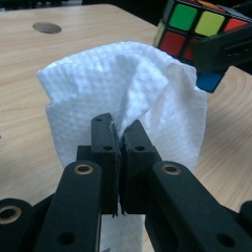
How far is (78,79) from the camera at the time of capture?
0.10m

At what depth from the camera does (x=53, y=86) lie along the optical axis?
9.8 cm

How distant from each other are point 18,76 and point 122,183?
230 millimetres

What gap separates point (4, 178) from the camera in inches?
6.40

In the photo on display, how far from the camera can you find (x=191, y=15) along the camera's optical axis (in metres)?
0.16

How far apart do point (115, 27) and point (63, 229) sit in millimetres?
465

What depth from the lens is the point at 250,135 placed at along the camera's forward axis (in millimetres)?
302

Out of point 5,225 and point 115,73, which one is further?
point 115,73

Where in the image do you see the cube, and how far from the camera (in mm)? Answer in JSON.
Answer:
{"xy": [189, 25], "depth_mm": 165}

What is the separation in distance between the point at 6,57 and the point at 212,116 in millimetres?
278

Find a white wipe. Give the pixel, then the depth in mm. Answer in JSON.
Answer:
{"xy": [122, 88], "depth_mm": 98}

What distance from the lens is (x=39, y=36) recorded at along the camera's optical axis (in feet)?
1.15

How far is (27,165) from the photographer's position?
176 millimetres

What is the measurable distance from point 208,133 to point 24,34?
303mm

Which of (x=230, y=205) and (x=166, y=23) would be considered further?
(x=230, y=205)

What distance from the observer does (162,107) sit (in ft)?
0.35

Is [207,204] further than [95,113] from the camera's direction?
No

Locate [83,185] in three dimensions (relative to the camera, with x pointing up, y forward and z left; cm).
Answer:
(-1.7, 6.3, 1.2)

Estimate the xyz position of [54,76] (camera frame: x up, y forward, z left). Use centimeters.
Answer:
(2.1, 9.6, 3.2)
